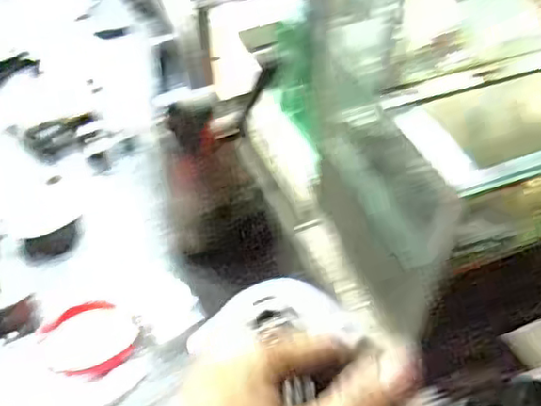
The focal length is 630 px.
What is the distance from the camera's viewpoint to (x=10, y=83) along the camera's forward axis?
103.5 cm

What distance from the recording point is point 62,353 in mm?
669

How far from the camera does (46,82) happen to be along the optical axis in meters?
1.040

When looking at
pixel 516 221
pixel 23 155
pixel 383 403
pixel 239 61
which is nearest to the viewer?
pixel 383 403

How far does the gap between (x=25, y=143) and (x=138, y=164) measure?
6.60 inches

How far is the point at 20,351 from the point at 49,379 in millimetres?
49

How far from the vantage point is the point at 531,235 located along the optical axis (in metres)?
0.561

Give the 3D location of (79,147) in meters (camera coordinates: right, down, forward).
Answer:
(-0.271, -0.079, 0.901)

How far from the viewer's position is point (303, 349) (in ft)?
0.852

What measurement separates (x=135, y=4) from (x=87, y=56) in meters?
0.169

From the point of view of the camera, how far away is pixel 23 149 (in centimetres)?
90.7

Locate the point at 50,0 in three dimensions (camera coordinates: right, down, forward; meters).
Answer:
(-0.427, -0.393, 1.231)

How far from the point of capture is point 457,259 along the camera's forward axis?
0.539 meters

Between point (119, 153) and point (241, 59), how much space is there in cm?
23.6

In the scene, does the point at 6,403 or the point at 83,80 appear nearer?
the point at 6,403

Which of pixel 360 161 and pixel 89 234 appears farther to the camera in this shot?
pixel 89 234

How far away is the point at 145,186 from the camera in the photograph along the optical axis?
34.34 inches

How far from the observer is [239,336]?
0.552 metres

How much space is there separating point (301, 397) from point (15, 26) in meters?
1.098

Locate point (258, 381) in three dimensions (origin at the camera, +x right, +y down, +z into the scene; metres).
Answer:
(-0.005, 0.067, 0.240)

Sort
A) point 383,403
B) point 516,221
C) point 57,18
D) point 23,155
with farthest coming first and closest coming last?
point 57,18 → point 23,155 → point 516,221 → point 383,403

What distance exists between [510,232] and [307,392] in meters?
0.361

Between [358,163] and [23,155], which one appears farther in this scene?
[23,155]
